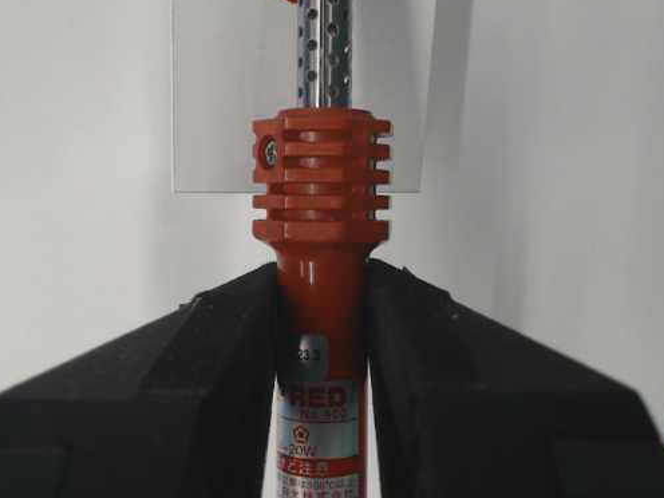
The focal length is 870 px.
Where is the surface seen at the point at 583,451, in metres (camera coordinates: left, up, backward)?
(-0.022, -0.018, -0.076)

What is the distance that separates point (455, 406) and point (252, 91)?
0.12 meters

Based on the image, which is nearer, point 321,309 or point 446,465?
point 446,465

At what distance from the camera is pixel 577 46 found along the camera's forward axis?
0.22m

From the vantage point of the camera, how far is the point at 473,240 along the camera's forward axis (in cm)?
23.4

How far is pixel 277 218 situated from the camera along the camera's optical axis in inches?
5.96

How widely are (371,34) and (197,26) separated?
1.49 inches

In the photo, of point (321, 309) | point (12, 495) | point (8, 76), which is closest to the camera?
point (12, 495)

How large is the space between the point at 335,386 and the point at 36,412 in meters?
0.08

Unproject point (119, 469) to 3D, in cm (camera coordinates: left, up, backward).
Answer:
(1.8, -1.8, -7.3)

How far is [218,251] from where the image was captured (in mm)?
222

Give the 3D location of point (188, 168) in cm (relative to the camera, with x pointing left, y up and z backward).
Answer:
(3.1, 1.8, -19.0)

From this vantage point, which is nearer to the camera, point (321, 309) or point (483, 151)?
point (321, 309)

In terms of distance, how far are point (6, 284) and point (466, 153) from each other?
0.12 metres

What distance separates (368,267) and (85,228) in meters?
0.09

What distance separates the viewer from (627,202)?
0.783 feet

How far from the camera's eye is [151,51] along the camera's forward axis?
7.99 inches

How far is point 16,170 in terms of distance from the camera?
20.7 cm

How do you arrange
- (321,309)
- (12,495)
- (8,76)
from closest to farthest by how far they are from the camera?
(12,495) < (321,309) < (8,76)

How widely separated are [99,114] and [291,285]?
0.08 metres

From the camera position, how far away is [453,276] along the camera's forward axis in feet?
0.77

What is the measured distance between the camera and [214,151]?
0.19 m

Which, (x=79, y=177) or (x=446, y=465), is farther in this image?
(x=79, y=177)
